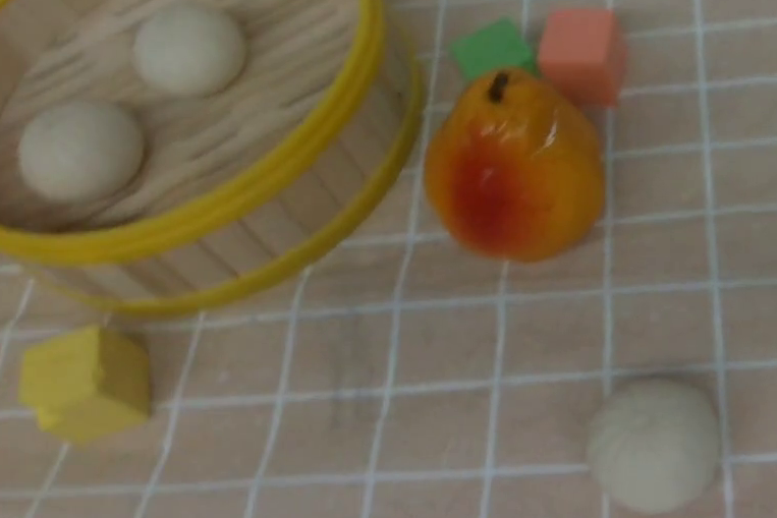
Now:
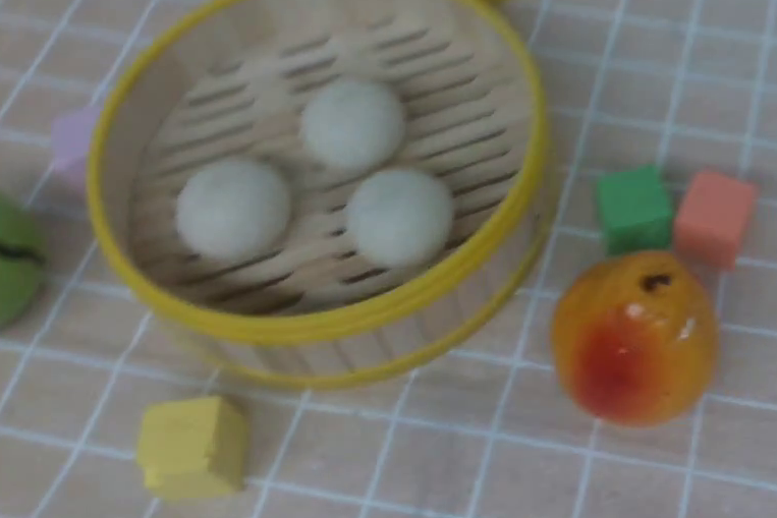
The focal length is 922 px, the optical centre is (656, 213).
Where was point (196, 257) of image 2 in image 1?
[54, 213]
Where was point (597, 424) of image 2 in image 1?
[504, 271]
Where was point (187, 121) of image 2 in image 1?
[31, 96]
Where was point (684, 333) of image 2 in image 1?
[550, 139]
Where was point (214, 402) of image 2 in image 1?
[93, 330]
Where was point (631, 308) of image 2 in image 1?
[487, 128]
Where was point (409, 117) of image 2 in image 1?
[249, 36]
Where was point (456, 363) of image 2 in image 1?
[349, 257]
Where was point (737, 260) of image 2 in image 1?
[620, 93]
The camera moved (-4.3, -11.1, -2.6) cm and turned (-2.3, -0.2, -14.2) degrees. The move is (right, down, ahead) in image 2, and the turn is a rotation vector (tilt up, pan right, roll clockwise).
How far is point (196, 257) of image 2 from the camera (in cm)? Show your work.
Match in image 1: (54, 213)
Lens distortion: small
Without the rotation = (54, 213) rotated by (2.3, 0.2, 14.2) degrees = (79, 29)
Parallax in y = 29 - 257 = -228 px
Pixels from centre = 29 - 213 = -184 px
Depth = (focal length * move down - pixels from centre * move ahead) / parallax = (922 * (-11.1) - (-184) * (-2.6)) / (-228) = (-10234.2 - 478.4) / (-228) = -10712.6 / (-228) = 47.0 cm
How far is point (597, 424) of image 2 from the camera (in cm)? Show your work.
Match in image 1: (504, 271)
Lens distortion: small
Without the rotation = (504, 271) rotated by (2.3, 0.2, 14.2) degrees = (502, 196)
Parallax in y = 196 - 424 = -228 px
Pixels from centre = 196 - 213 = -17 px
Depth = (focal length * move down - pixels from centre * move ahead) / parallax = (922 * (-11.1) - (-17) * (-2.6)) / (-228) = (-10234.2 - 44.2) / (-228) = -10278.4 / (-228) = 45.1 cm
